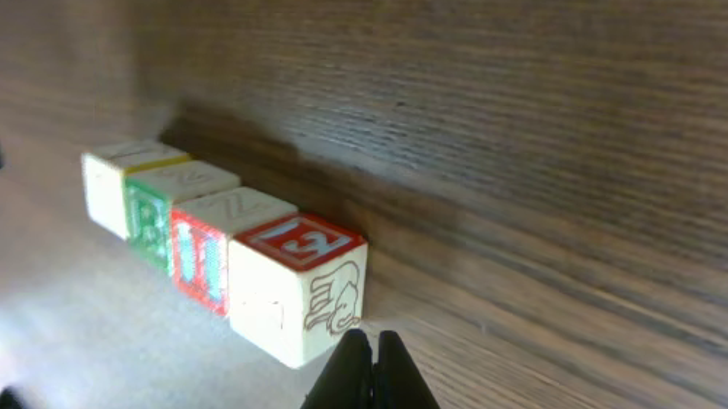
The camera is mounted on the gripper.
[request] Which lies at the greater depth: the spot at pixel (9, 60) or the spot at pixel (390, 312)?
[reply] the spot at pixel (9, 60)
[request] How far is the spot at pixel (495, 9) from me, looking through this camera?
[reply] 10.5 centimeters
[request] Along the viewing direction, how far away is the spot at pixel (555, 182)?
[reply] 10.6 centimeters
